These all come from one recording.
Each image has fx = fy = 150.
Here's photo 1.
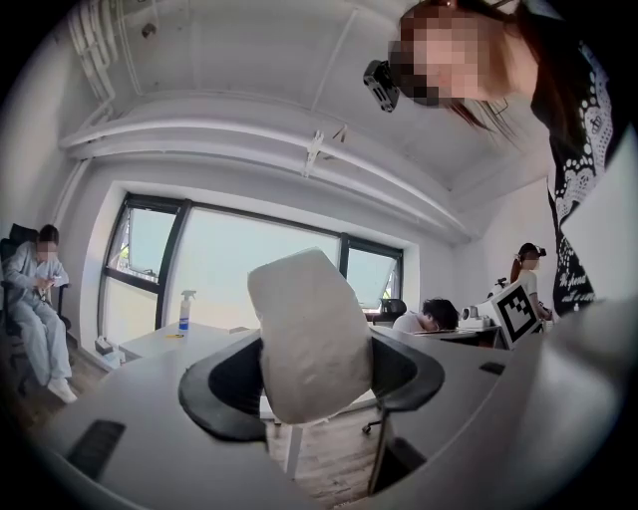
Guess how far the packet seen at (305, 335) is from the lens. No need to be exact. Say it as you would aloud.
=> three inches
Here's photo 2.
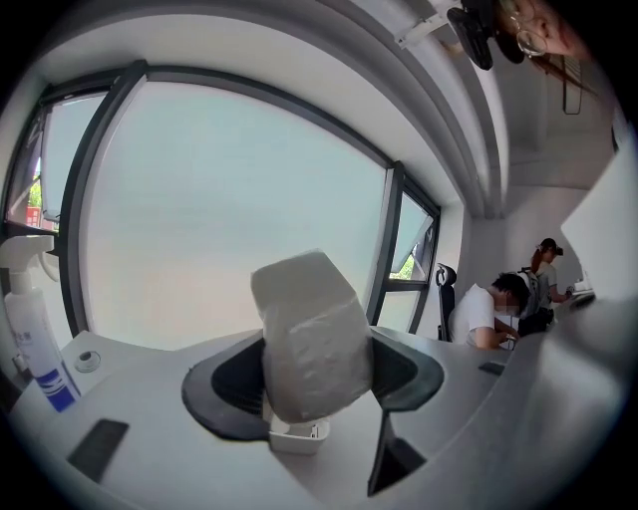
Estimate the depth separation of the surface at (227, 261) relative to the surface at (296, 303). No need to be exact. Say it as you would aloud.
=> nineteen inches
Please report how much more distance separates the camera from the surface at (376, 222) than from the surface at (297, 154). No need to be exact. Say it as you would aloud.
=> eleven inches
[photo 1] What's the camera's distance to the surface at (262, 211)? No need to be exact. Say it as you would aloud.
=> fifty-one inches
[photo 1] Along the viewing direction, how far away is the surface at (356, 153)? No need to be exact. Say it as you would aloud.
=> thirty-three inches
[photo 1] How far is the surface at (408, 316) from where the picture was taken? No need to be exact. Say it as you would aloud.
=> thirty-eight inches
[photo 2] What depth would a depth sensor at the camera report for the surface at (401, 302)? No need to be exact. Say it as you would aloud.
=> forty-six inches
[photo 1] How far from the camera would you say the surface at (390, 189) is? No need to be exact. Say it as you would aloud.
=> forty-four inches
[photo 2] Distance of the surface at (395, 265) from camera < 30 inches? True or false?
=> false
